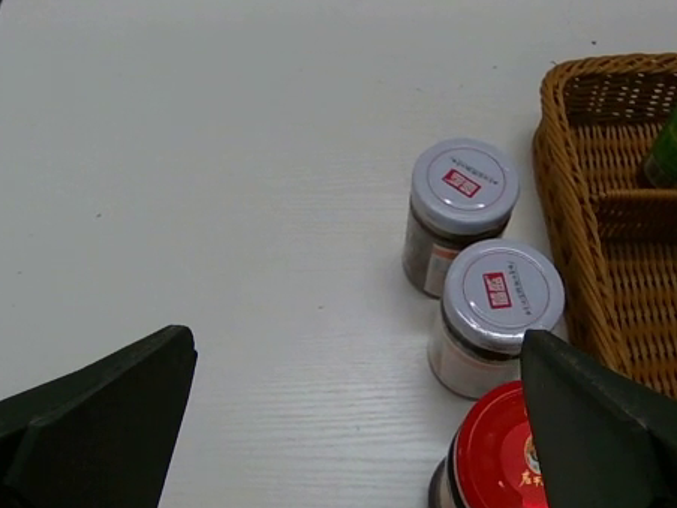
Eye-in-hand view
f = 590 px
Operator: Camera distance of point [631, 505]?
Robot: 3.2 in
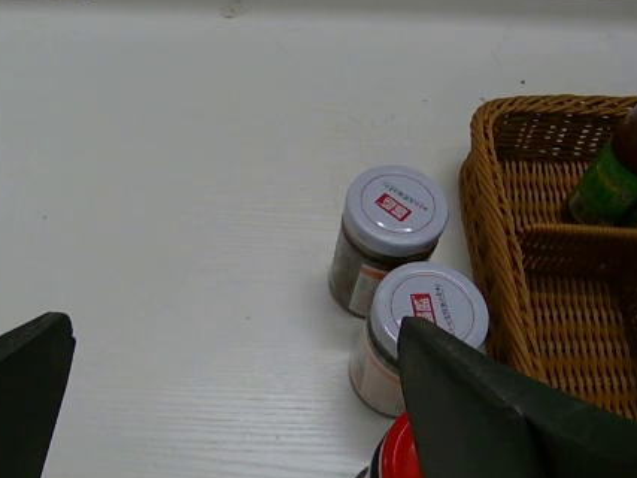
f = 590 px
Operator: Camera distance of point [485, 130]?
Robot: 17.6 in
